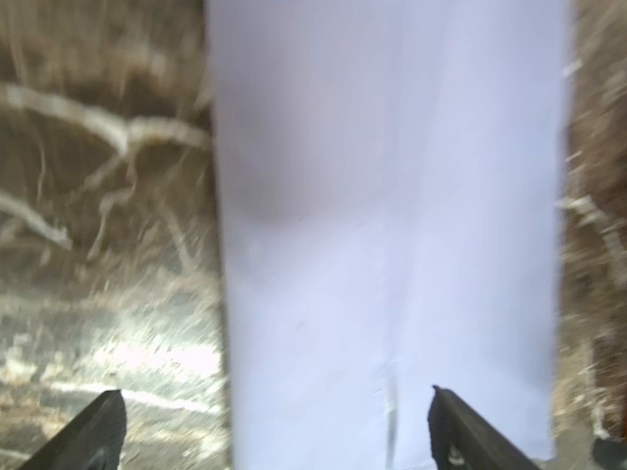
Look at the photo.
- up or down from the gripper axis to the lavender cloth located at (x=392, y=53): up
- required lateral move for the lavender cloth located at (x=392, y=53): right
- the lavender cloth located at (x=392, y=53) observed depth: 0.16 metres
